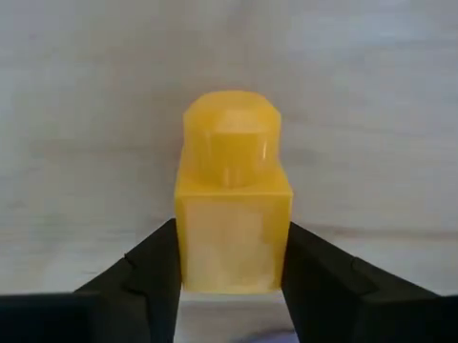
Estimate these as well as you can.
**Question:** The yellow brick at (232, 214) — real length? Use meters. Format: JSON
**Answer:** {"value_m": 0.061}

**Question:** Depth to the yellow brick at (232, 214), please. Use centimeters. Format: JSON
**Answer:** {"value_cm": 8.4}

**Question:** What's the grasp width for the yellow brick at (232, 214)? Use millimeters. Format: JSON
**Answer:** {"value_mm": 31}

